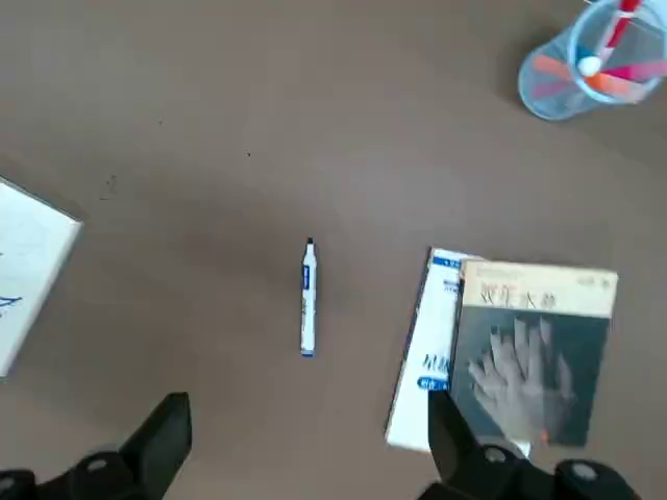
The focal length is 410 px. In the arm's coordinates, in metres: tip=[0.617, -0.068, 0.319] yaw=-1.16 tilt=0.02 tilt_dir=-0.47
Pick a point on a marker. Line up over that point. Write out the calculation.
Marker: pixel (309, 268)
Spot straight below the gripper: (325, 270)
Gap right in the image: about -0.018 m
Gap up in the image: about 0.004 m
Image right, in the arm's axes = (cos(yaw), sin(yaw)) = (cos(-1.16), sin(-1.16)) = (0.399, -0.917)
Image up, in the arm's axes = (-sin(yaw), cos(yaw)) = (0.917, 0.399)
Move = gap right * image right + gap up * image up = -0.018 * (0.399, -0.917) + 0.004 * (0.917, 0.399) = (-0.004, 0.018) m
Goal = tip + move = (0.617, -0.068) + (-0.004, 0.018) = (0.613, -0.050) m
Distance to move = sqrt((-0.004)^2 + 0.018^2) = 0.018 m
Already lined up (within 0.02 m)? 0.018 < 0.02, so yes
